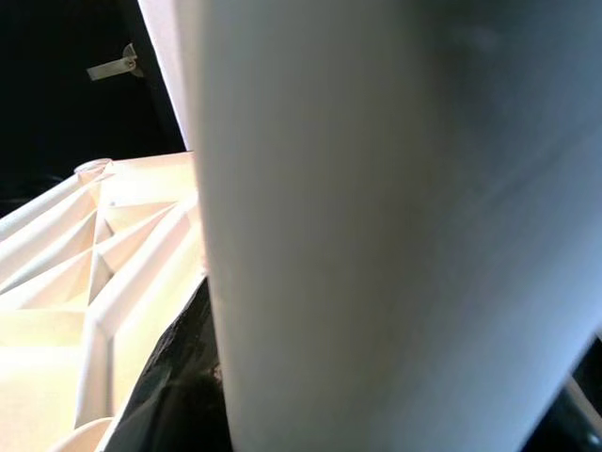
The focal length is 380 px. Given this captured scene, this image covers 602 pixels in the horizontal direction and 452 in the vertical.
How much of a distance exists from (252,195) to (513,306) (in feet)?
0.15

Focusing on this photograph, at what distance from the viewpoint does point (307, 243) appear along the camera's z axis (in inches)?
2.44

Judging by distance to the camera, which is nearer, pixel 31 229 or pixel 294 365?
pixel 294 365

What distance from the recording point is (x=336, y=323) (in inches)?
2.48

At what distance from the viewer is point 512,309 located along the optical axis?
0.06m

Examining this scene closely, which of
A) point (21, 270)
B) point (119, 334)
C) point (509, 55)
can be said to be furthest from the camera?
point (21, 270)

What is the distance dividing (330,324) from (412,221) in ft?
0.07

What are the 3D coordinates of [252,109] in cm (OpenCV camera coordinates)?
(-0.9, -1.9, 6.6)

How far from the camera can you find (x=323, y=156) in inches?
2.32

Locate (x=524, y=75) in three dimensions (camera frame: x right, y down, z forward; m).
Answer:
(0.031, -0.020, 0.053)

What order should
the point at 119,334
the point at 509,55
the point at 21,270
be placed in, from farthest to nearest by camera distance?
the point at 21,270, the point at 119,334, the point at 509,55

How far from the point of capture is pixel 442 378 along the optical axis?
0.07 m

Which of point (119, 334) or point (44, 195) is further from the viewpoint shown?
point (44, 195)

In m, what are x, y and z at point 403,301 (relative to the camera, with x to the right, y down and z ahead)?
(0.016, 0.013, 0.061)

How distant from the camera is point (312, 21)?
5.4 centimetres

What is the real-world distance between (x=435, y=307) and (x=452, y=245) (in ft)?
0.04

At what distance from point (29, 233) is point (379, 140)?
455 millimetres

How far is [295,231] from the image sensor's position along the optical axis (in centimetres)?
6.2

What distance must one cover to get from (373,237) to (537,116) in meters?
0.03

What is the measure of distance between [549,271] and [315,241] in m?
0.04

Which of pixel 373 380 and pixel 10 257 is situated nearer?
pixel 373 380

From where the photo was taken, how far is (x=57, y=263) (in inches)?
13.85

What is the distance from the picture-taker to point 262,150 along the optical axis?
61 millimetres
